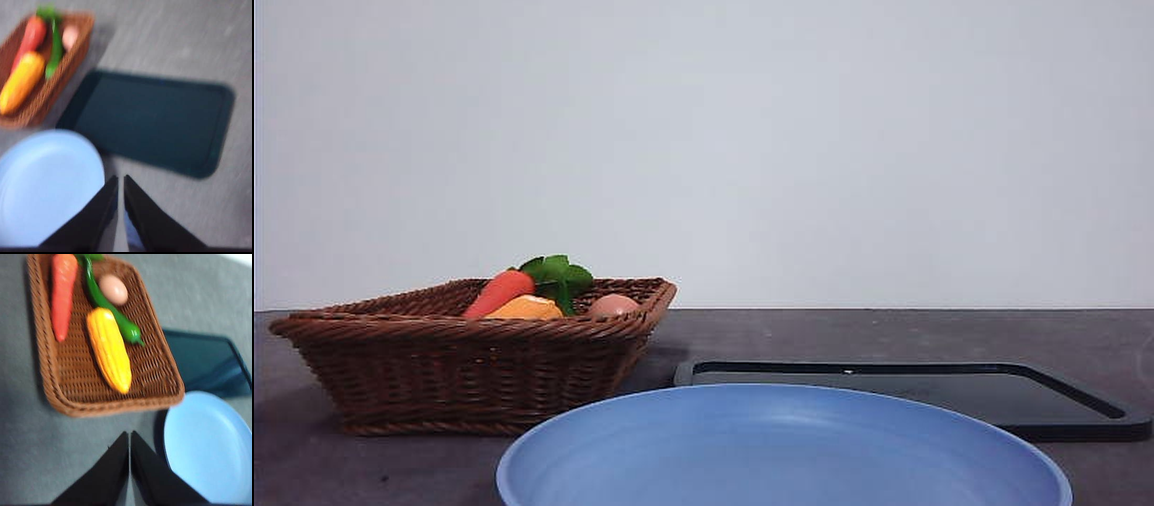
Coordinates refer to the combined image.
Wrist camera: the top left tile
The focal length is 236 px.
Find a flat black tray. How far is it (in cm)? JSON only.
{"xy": [153, 121], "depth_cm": 37.5}
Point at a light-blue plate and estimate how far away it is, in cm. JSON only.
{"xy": [40, 186], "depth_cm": 37.0}
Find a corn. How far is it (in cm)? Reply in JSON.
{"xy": [21, 82], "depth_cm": 45.5}
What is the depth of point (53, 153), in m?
0.392
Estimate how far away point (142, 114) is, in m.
0.387
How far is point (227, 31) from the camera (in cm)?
44.0
